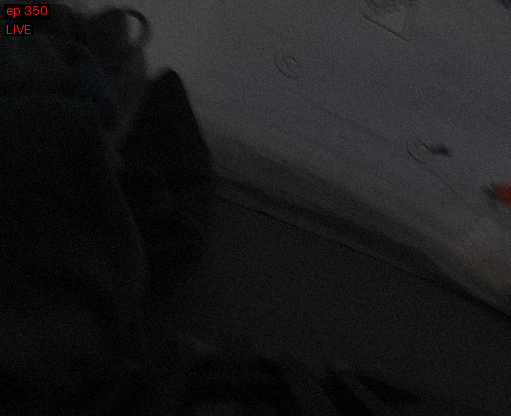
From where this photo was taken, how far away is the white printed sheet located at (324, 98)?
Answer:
377 mm
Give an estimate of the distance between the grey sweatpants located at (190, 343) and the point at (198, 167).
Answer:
202 mm
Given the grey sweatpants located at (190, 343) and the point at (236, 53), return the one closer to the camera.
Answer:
the grey sweatpants located at (190, 343)
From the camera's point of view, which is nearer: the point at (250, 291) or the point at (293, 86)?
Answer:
the point at (250, 291)
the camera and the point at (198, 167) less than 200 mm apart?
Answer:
no
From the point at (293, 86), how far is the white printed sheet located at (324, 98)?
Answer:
40 mm
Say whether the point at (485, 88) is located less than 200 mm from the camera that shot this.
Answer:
no
